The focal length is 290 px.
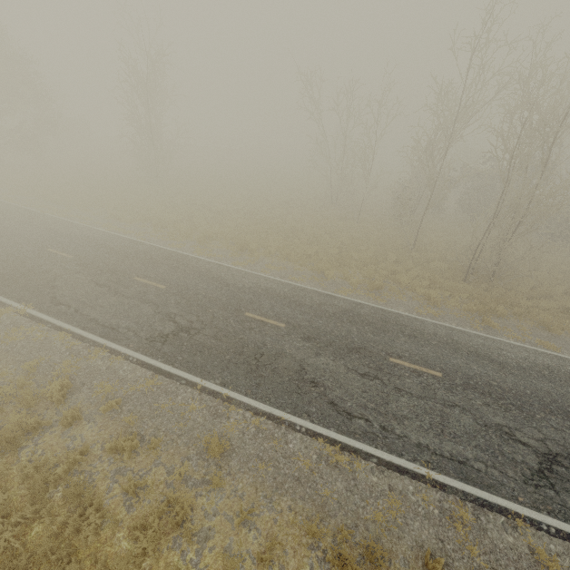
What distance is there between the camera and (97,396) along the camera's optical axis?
334 inches

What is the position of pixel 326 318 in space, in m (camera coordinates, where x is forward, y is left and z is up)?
(12.36, -1.76, -1.40)

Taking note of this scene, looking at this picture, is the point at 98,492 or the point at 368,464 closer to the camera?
the point at 98,492

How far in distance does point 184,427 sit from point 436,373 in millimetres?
8313

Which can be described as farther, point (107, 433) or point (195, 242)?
point (195, 242)

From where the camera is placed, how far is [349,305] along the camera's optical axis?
13.5 m

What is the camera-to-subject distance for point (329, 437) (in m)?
7.89

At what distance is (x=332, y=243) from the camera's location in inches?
777

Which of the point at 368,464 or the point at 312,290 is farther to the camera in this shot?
the point at 312,290

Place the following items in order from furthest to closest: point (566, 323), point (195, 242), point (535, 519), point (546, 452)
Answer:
point (195, 242) > point (566, 323) > point (546, 452) > point (535, 519)

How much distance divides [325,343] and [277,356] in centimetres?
196

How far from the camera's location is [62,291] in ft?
40.4

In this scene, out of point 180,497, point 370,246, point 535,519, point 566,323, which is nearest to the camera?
point 180,497

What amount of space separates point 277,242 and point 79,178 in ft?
77.1

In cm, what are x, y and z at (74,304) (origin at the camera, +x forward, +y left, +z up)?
(1168, 840, -77)

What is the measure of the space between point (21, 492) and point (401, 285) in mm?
15873

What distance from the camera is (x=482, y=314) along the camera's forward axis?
46.2 ft

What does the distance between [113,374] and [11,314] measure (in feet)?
18.4

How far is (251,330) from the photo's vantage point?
1119 centimetres

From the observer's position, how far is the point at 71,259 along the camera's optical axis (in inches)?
577

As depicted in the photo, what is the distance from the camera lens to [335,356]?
34.1 ft

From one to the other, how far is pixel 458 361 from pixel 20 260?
787 inches

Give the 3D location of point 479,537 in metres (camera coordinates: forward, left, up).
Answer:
(6.35, -4.25, -5.51)
